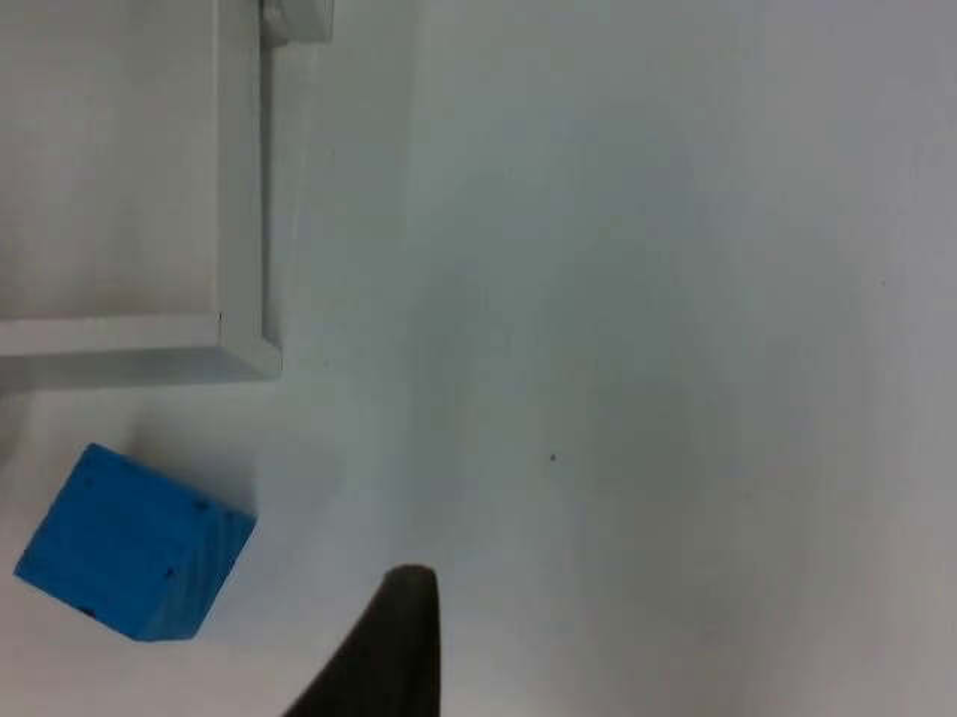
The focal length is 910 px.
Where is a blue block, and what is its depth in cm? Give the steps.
Location: (132, 545)
Edges: (53, 502), (217, 591)
Size in pixels = √((217 - 53)² + (591 - 502)²) = 187 px
Physical size ≈ 6.5 cm
Distance = focal length × physical size / size in pixels = 910 × 6.5 / 187 = 31.6 cm
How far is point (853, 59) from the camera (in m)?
0.386
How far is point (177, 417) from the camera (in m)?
0.363
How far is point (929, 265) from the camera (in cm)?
36.0
